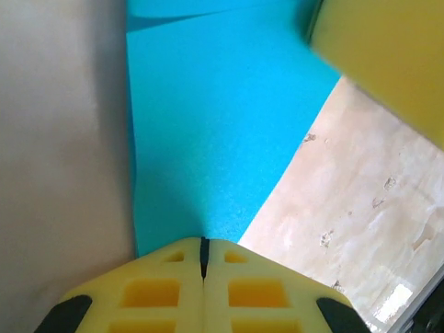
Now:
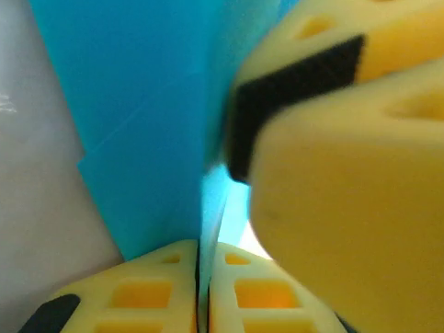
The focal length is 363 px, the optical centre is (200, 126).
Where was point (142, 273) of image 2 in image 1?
moved
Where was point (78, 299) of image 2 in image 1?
on the gripper
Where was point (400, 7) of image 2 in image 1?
out of view
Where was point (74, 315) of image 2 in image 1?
on the gripper
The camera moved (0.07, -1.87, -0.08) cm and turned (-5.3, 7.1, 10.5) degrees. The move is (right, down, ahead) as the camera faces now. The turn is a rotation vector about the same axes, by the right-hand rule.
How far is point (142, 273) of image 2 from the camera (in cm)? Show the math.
In image 1: it moved, so can't triangulate
Depth: about 7.2 cm
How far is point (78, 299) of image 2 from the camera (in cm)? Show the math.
In image 1: it moves with the camera, so can't triangulate
Depth: about 6.3 cm
